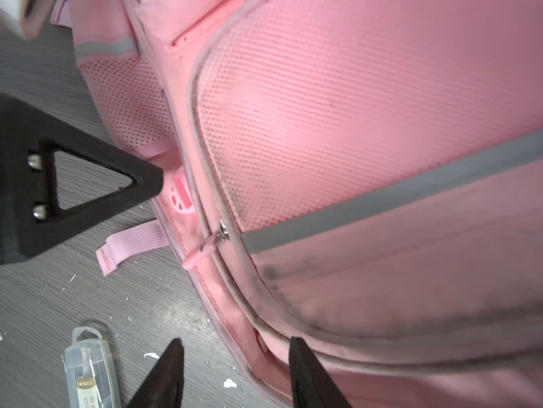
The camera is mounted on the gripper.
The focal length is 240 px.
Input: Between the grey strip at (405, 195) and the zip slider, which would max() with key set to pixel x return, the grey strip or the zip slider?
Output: The grey strip
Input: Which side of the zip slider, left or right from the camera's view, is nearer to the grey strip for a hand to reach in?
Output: Right
